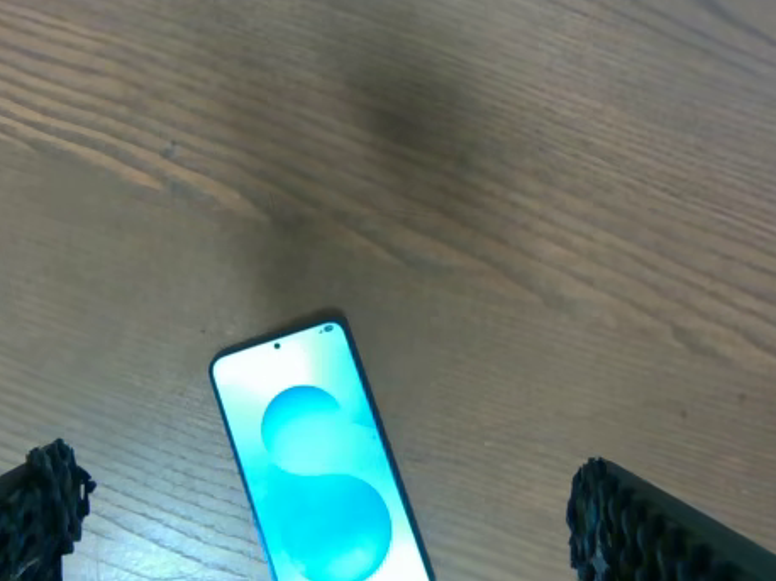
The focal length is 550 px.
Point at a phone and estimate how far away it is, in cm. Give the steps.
Position in the image: (343, 544)
Opposite edges: (249, 501), (391, 454)
Apparent size = √((391 - 249)² + (501 - 454)²) = 150 px
Real size ≈ 7.5 cm
Distance from the camera = focal length × real size / apparent size = 550 × 7.5 / 150 = 27.5 cm
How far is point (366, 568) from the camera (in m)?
0.272
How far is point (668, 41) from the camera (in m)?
0.350
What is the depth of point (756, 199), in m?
0.337
